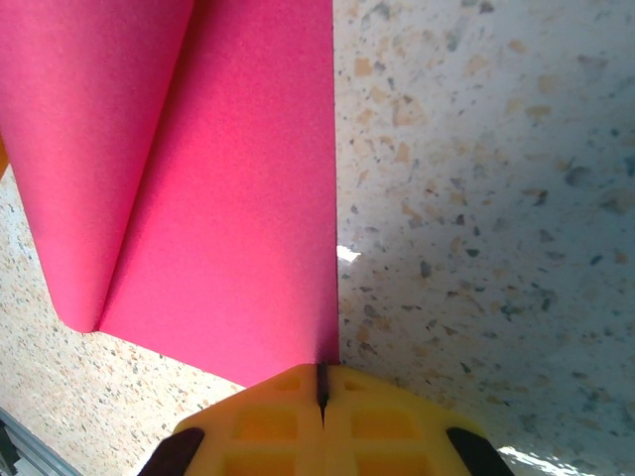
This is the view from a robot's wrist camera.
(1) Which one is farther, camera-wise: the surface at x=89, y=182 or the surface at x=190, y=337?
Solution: The surface at x=190, y=337 is farther.
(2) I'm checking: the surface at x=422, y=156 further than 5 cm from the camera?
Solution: Yes
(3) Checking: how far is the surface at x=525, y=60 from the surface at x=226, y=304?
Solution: The distance is about 8.3 cm.
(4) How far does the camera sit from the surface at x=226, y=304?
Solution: Maybe 10.1 cm.
